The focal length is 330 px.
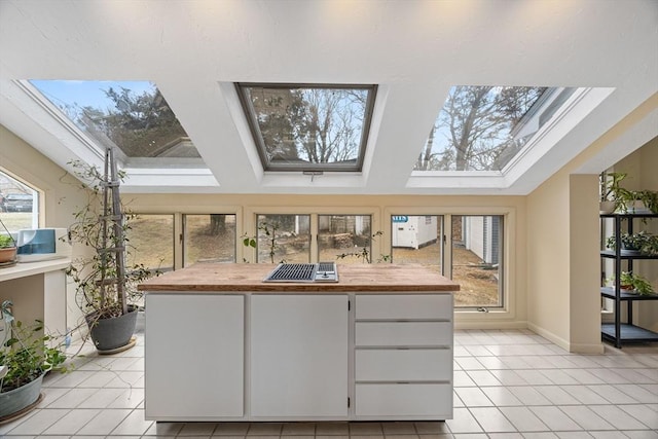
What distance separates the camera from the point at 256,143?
9.93 feet

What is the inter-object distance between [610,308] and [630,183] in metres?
1.40

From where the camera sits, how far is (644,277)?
3508 mm

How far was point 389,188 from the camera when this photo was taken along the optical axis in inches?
137

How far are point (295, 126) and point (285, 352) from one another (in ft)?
5.99

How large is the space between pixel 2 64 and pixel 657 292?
5.73 metres

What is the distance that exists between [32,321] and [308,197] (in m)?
2.57

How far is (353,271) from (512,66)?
162 cm

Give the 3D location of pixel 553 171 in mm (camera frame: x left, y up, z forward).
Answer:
(-2156, 464, 3182)

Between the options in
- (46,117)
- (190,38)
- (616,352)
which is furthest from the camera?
(616,352)

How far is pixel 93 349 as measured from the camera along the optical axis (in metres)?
3.19

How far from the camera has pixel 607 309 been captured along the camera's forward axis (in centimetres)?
373

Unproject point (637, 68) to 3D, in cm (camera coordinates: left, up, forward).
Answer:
(-188, 92, 202)

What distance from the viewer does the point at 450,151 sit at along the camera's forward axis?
319 centimetres

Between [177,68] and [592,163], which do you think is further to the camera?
[592,163]

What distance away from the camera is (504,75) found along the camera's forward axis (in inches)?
80.4

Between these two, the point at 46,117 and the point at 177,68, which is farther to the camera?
the point at 46,117

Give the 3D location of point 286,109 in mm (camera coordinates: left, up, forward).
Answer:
(345, 889, 2678)

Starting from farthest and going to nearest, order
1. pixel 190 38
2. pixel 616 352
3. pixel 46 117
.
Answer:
pixel 616 352
pixel 46 117
pixel 190 38

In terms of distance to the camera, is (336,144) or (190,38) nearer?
(190,38)

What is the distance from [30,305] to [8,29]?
2011mm

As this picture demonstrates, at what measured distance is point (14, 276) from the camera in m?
2.30

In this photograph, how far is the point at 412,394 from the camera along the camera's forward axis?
6.41 ft
